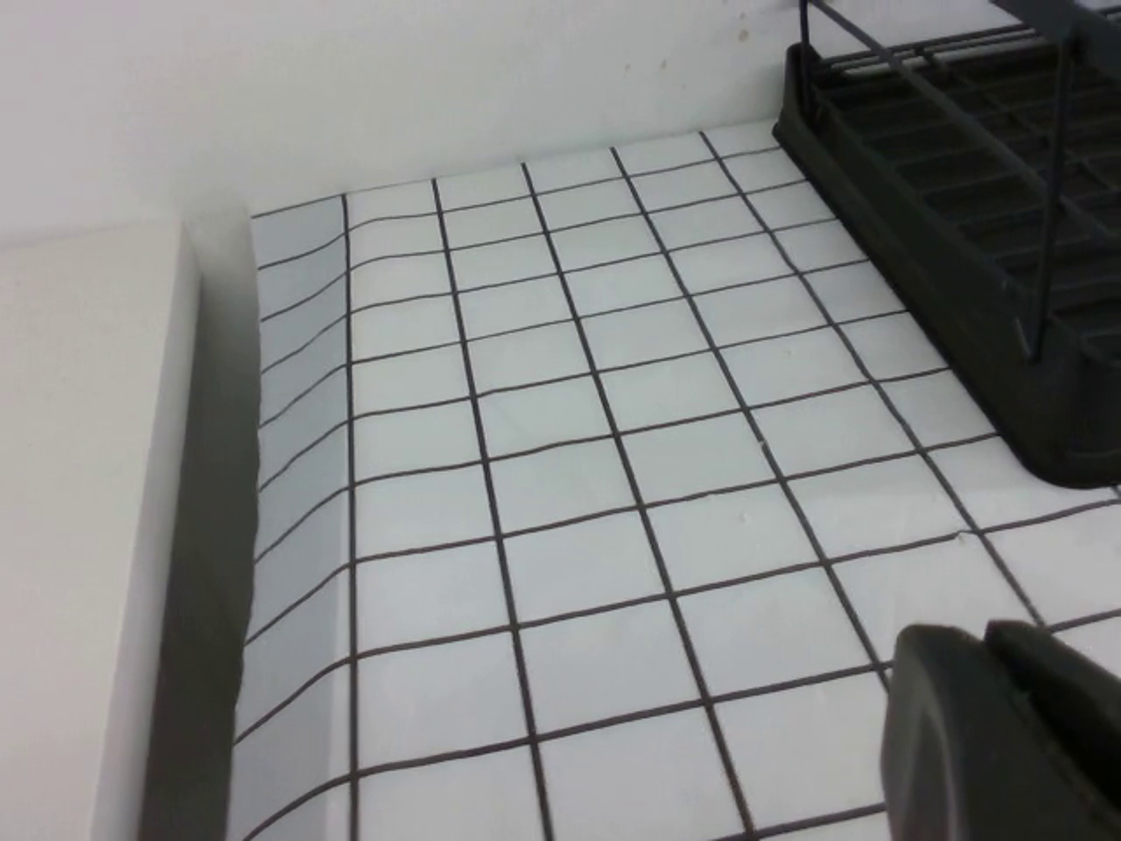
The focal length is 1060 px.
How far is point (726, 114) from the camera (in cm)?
54.9
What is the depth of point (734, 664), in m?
0.288
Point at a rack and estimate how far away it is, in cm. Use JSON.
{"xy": [981, 226], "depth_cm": 42.4}
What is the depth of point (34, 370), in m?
0.423
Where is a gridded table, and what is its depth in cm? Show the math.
Location: (578, 458)
Opposite edges: (261, 482), (1039, 482)
Span in pixels = 1039 - 261 = 778 px
True span: about 25.3 cm
Depth = focal length * true span / span in pixels = 1060 * 25.3 / 778 = 34.5 cm
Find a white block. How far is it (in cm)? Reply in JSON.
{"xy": [79, 528], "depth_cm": 34.9}
